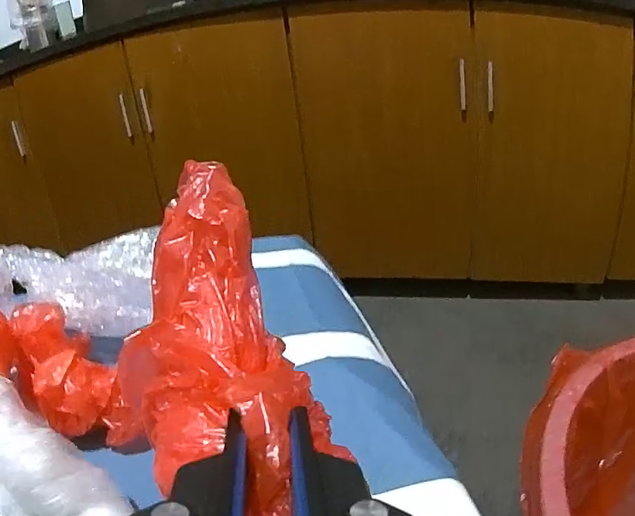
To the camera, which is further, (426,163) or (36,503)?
(426,163)

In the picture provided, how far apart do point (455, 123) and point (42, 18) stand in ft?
4.470

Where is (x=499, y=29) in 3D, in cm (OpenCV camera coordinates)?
(37.5, -46.6, 83.9)

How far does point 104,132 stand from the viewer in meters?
1.079

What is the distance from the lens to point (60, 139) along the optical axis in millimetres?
1102

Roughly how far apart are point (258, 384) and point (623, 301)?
1.286 m

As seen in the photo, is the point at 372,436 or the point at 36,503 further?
the point at 372,436

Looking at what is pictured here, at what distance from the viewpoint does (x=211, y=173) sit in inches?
6.51

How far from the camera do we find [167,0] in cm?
134.5

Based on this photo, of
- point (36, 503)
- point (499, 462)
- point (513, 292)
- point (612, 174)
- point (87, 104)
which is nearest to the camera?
point (36, 503)

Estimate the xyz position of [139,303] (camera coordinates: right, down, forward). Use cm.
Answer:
(-11.3, 2.8, 28.9)

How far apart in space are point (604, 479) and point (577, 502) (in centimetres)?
3.5

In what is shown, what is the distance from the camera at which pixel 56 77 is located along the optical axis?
1017 mm

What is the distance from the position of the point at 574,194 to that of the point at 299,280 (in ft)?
2.828

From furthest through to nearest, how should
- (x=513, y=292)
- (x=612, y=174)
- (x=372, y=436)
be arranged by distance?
1. (x=513, y=292)
2. (x=612, y=174)
3. (x=372, y=436)

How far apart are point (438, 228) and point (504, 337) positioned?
0.295 metres

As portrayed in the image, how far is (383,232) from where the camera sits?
111.5cm

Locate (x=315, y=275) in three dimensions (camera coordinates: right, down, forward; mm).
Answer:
(-2, 15, 403)

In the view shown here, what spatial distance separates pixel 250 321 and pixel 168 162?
104.8 cm

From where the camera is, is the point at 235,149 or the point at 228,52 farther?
the point at 235,149

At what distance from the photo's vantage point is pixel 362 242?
1136mm

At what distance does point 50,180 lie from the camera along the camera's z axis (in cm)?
117.0

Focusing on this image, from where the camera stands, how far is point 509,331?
1.051m
